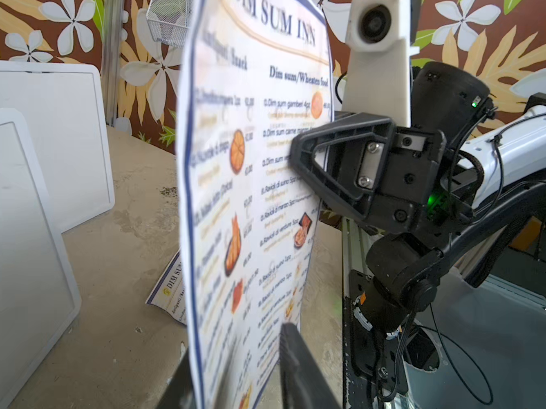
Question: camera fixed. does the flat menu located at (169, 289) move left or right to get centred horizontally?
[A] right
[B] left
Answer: A

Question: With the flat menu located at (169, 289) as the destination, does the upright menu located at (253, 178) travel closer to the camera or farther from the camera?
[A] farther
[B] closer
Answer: A

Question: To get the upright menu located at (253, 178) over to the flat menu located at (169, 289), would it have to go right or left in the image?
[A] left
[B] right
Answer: A

